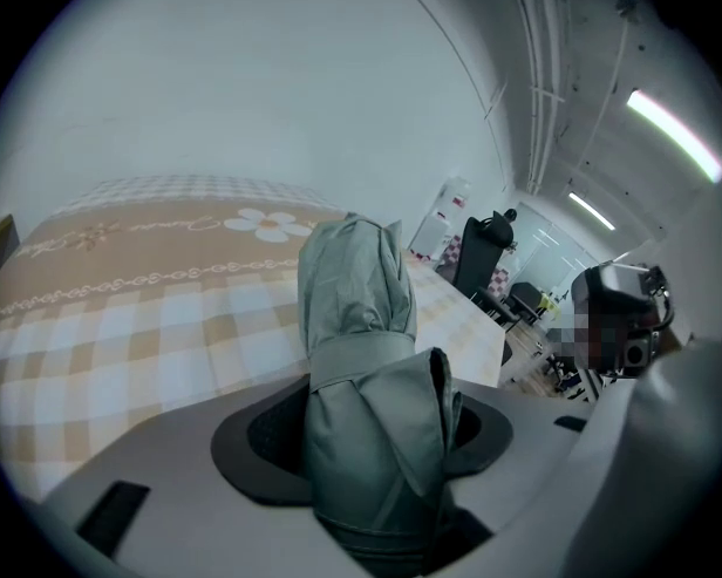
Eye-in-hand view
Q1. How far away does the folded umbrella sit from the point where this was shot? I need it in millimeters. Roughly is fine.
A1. ~101 millimeters

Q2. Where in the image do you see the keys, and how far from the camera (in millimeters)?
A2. no keys in this image

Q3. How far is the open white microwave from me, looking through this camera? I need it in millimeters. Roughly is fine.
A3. no open white microwave in view

